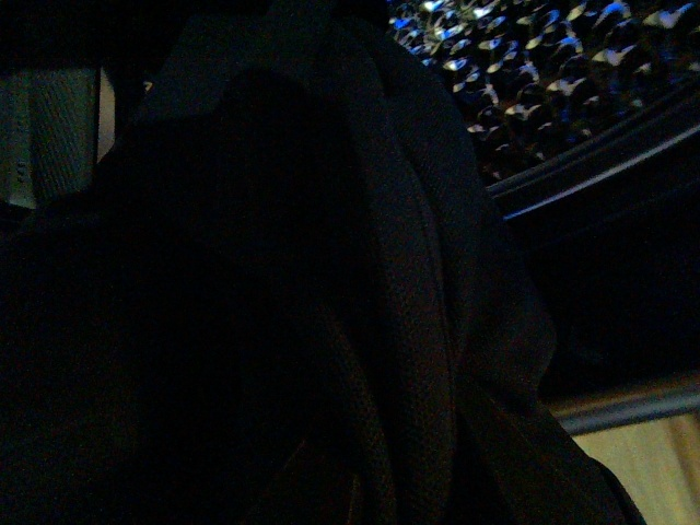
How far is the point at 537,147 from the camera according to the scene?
0.342m

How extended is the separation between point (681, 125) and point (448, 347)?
176 millimetres

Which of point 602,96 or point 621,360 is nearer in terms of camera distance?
point 621,360

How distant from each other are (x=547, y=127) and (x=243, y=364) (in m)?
0.327

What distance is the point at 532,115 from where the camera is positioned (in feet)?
1.141

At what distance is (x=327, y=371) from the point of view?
0.230 feet

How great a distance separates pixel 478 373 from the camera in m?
0.101

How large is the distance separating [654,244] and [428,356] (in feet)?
0.512

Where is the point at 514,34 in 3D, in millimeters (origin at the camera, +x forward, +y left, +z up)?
(362, -138, 196)

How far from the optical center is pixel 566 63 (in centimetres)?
33.8

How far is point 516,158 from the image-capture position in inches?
13.78

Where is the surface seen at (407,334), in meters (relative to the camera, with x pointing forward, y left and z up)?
(0.068, -0.009, -0.010)

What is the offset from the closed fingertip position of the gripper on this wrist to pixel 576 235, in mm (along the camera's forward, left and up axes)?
(90, -90, 33)

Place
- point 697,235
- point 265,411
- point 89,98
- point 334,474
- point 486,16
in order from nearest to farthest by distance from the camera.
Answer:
point 334,474 < point 265,411 < point 697,235 < point 89,98 < point 486,16

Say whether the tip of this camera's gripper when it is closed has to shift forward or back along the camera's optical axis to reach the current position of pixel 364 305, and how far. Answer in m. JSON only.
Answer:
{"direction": "back", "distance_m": 0.031}

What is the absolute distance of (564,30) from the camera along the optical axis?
34.1cm

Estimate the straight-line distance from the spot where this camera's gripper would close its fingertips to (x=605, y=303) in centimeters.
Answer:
12.2

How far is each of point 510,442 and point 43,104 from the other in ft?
0.937

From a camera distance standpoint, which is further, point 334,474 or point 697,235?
point 697,235

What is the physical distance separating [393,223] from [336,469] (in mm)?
39

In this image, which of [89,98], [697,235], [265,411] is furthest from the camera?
[89,98]

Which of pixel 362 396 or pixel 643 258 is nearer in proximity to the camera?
pixel 362 396

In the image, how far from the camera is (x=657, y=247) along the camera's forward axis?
0.174 meters

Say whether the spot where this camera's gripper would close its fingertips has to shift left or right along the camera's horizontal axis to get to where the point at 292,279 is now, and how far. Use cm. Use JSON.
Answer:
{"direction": "left", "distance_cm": 2.1}

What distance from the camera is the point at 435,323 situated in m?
0.071

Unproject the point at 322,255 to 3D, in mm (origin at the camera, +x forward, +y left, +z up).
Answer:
(80, 5, 2)
